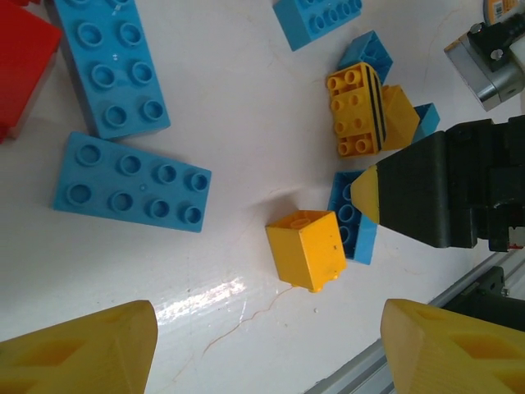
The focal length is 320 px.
**how much further does the gripper need to advance to be level with the yellow lego located at [305, 238]
Round it. Answer in a sentence.**
In the pointing direction, the distance still to close between the jaws and the yellow lego located at [305, 238] is 3 inches.

**After going 3 inches forward, am I still short of the blue lego located at [110, 180]?**
No

**In which lateral direction, left or right, does the blue lego located at [110, 180] sit relative to the gripper? Answer in a sentence.**
Measured against the claw, the blue lego located at [110, 180] lies left.

**Does aligning the hand with the yellow brick located at [402, 115] involve moving right?**
Yes

**In image space from the wrist cam, does the gripper go up or down toward the blue lego located at [110, 180]? Answer in a sentence.**
Seen from the hand camera, aiming at the blue lego located at [110, 180] calls for a shift up.

